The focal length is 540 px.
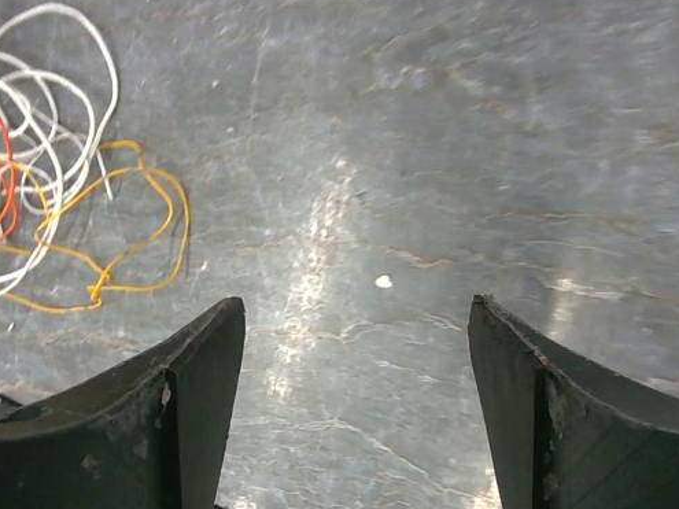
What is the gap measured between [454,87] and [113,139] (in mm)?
189

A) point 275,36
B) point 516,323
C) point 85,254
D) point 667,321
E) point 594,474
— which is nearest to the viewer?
point 594,474

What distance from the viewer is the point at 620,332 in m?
0.230

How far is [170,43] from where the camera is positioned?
0.945 feet

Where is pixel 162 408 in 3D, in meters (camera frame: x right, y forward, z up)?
(-0.029, 0.091, -0.026)

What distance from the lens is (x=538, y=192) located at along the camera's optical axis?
0.777 ft

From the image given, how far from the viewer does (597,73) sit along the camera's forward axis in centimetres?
22.6

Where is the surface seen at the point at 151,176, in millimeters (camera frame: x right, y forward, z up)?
(-103, 297, 43)

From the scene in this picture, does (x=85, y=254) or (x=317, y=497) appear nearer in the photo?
(x=317, y=497)

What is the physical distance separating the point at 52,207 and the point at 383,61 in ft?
0.688

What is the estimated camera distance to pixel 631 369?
23.0 cm

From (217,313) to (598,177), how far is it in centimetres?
17.9

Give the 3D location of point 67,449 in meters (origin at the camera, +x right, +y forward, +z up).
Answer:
(-0.031, 0.063, -0.022)

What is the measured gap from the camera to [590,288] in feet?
0.765

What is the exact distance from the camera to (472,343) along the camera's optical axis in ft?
0.480

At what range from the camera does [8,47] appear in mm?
321

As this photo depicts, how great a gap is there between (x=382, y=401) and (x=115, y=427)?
20.4cm

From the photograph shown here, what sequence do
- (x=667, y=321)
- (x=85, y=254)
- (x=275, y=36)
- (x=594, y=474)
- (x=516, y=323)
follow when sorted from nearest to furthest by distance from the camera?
(x=594, y=474)
(x=516, y=323)
(x=667, y=321)
(x=275, y=36)
(x=85, y=254)

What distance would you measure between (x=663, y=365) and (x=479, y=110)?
13.9 cm

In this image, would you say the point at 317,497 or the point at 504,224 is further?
the point at 317,497

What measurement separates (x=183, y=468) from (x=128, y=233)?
227mm

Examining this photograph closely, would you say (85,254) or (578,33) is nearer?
(578,33)

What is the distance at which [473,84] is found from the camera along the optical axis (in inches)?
9.53
